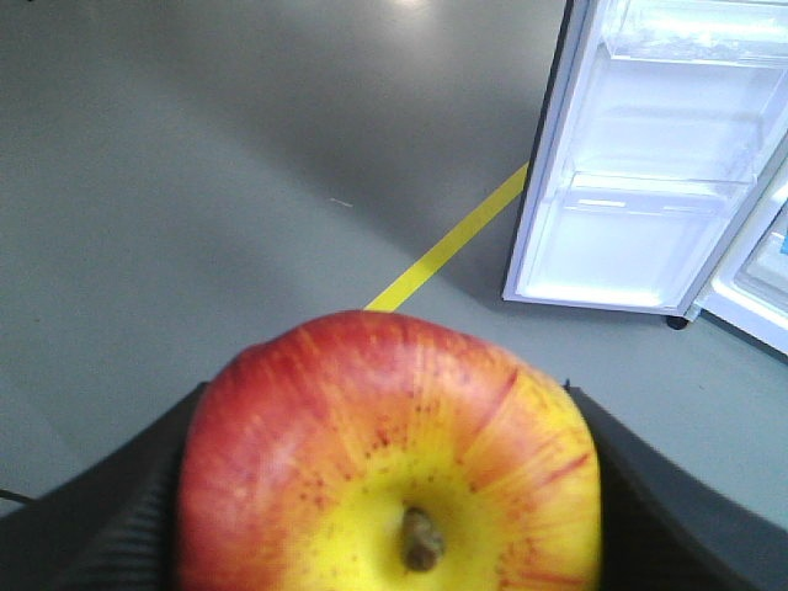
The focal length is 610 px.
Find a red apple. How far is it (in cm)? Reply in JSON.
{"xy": [373, 450], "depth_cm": 9.0}
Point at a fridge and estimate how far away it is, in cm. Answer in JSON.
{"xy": [655, 209], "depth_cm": 105.6}
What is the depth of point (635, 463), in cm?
9.0
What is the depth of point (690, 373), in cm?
128.2
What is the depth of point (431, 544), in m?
0.091
